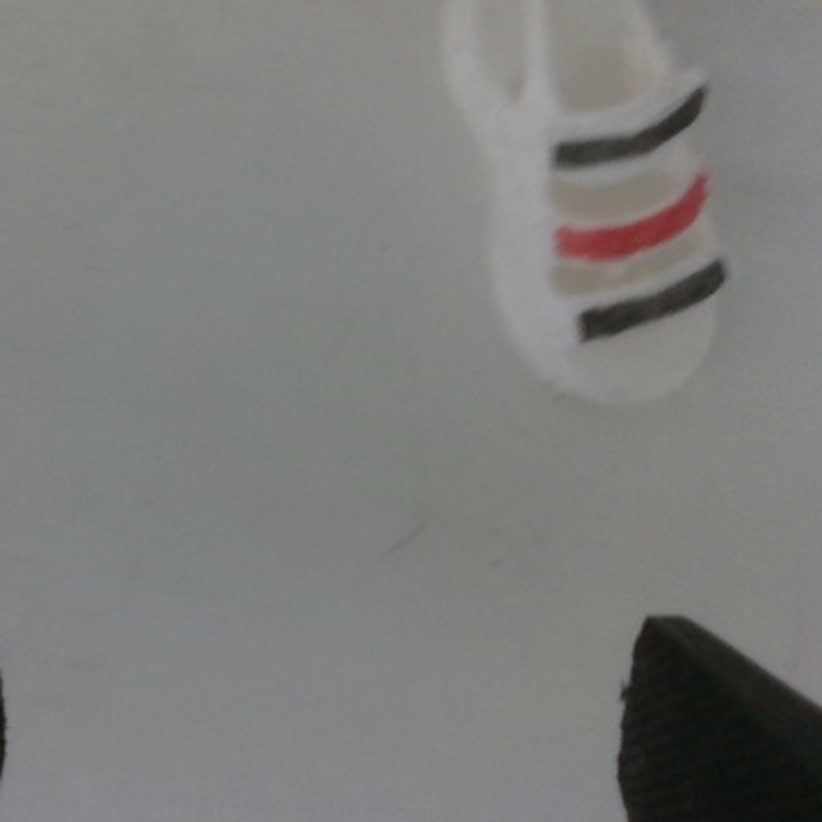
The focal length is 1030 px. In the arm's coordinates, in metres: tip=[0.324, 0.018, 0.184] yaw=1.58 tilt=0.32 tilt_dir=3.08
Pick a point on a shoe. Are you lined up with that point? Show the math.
Shoe: at (633, 311)
Where the gripper would land: (269, 494)
Offset right in the image ~ 0.091 m
Offset up in the image ~ 0.052 m
Image right, in the arm's axes = (cos(yaw), sin(yaw)) = (cos(1.58), sin(1.58)) = (-0.009, 1.000)
Image up, in the arm's axes = (-sin(yaw), cos(yaw)) = (-1.000, -0.009)
Move = offset right * image right + offset up * image up = 0.091 * (-0.009, 1.000) + 0.052 * (-1.000, -0.009) = (-0.053, 0.091) m
New position = tip + move = (0.324, 0.018) + (-0.053, 0.091) = (0.271, 0.109) m
Distance to move = sqrt((-0.053)**2 + 0.091**2) = 0.105 m
Lined up (within 0.02 m)? 0.105 >= 0.02, so no
